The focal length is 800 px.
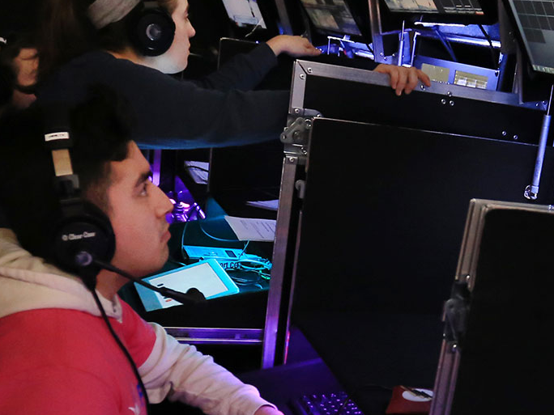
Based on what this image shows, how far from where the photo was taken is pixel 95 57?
1899 mm

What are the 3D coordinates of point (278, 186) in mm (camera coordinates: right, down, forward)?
(23, -74, 2931)

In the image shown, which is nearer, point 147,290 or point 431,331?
point 431,331

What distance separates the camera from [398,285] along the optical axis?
5.20 feet

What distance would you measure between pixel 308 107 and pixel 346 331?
416 mm

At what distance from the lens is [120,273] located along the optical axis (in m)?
1.20

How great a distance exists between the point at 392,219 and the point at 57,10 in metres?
1.02

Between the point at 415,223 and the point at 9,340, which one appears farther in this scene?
the point at 415,223

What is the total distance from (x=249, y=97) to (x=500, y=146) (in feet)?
1.89

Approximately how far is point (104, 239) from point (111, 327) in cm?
15

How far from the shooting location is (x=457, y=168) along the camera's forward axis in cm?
157

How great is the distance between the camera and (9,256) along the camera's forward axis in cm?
116

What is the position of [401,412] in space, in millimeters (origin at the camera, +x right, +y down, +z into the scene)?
(177, 291, 1120)

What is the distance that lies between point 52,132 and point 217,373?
0.55m

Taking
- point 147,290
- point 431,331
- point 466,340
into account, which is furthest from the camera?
point 147,290

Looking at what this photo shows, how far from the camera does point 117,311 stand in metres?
1.36

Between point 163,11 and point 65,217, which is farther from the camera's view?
point 163,11

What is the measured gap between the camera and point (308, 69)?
1.50m

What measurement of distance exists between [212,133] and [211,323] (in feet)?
1.34

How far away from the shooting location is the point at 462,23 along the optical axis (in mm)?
1943

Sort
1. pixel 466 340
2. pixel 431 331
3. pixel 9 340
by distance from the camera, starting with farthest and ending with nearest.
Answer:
1. pixel 431 331
2. pixel 9 340
3. pixel 466 340

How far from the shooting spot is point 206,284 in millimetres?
2035

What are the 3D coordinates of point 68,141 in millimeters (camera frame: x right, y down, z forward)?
(-252, -83, 1130)
